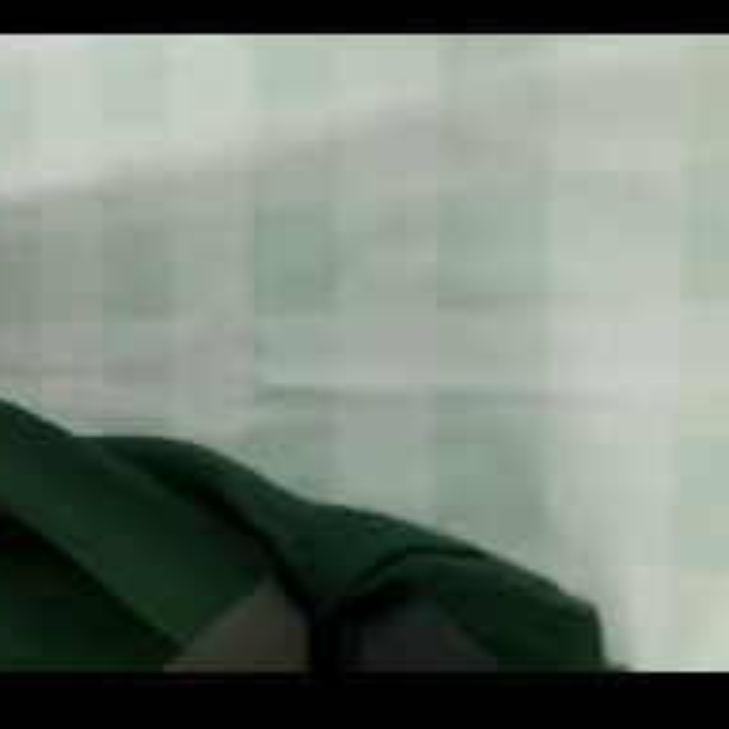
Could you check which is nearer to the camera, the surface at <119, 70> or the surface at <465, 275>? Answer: The surface at <465, 275>
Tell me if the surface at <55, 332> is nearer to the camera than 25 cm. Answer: No
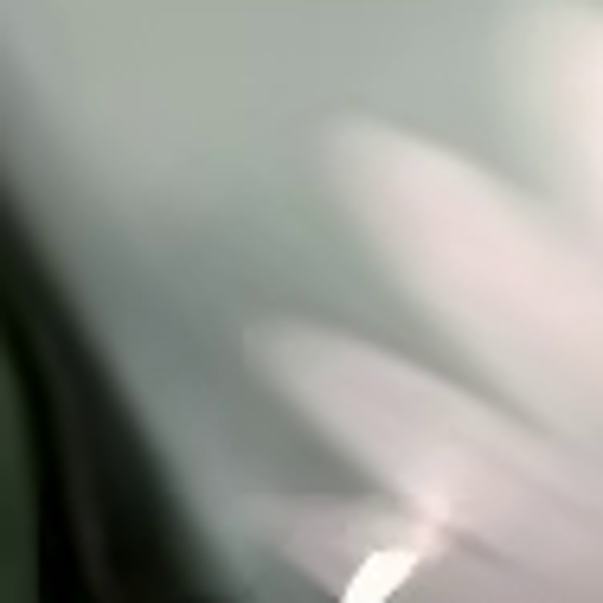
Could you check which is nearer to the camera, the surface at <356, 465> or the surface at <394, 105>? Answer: The surface at <394, 105>
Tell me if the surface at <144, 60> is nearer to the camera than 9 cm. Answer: No
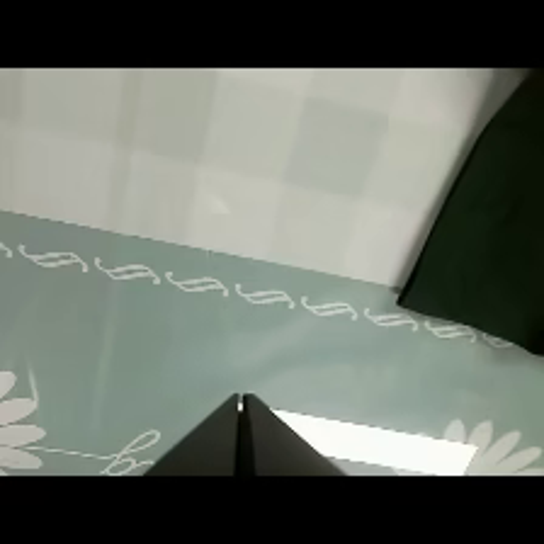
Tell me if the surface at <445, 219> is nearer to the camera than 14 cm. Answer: No
